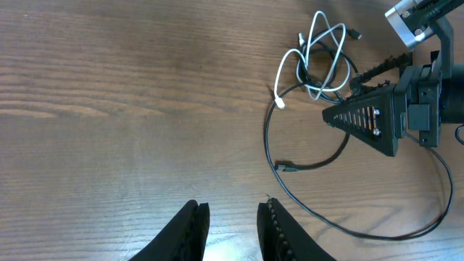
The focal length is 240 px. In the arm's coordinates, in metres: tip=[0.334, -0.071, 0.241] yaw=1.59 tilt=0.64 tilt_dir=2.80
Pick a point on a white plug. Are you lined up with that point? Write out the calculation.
White plug: at (279, 101)
Where the gripper would land, going straight down: (187, 177)
Offset right in the image ≈ 0.139 m
Offset up in the image ≈ 0.118 m
Image right, in the arm's axes = (cos(yaw), sin(yaw)) = (cos(1.59), sin(1.59)) = (-0.019, 1.000)
Image up, in the arm's axes = (-sin(yaw), cos(yaw)) = (-1.000, -0.019)
Move = offset right · image right + offset up · image up = 0.139 · (-0.019, 1.000) + 0.118 · (-1.000, -0.019) = (-0.121, 0.137) m
Goal = tip + move = (0.334, -0.071) + (-0.121, 0.137) = (0.213, 0.066) m
Length of the move = √((-0.121)² + 0.137²) = 0.183 m
Lined up (within 0.02 m)? 0.183 ≥ 0.02, so no
